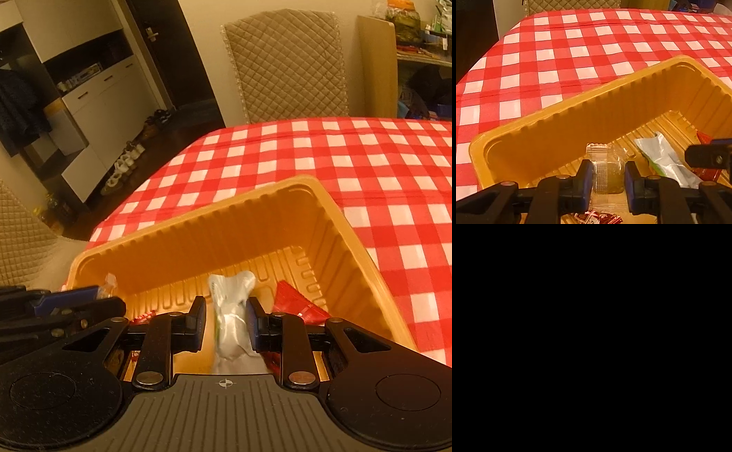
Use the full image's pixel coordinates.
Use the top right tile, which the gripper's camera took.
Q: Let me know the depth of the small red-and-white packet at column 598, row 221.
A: ~21.1 cm
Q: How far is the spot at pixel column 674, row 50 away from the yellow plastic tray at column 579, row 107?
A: ~26.1 cm
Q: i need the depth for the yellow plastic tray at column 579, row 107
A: ~24.2 cm
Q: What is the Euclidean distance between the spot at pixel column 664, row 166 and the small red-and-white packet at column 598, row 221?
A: ~8.5 cm
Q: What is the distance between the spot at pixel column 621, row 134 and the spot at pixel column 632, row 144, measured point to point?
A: ~1.8 cm
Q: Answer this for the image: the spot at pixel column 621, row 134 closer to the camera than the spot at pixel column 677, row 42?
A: yes
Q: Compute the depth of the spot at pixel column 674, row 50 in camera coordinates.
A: ~42.5 cm
